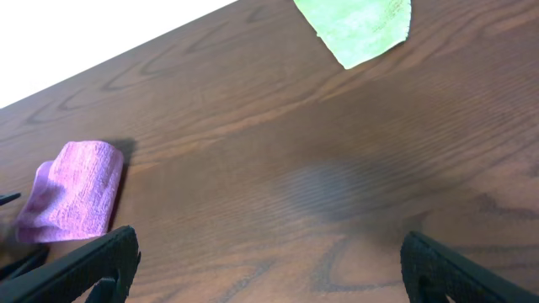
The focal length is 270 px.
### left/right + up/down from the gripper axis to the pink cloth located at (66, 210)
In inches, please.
10.7 in left, 6.1 in down

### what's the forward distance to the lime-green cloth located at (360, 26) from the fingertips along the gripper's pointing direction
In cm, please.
38.2 cm

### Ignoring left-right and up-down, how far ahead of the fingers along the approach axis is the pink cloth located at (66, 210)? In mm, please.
224 mm

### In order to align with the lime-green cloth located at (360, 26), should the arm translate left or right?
Right

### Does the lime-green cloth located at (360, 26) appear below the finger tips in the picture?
No

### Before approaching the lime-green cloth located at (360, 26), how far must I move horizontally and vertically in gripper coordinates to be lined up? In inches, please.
5.4 in right, 2.8 in up

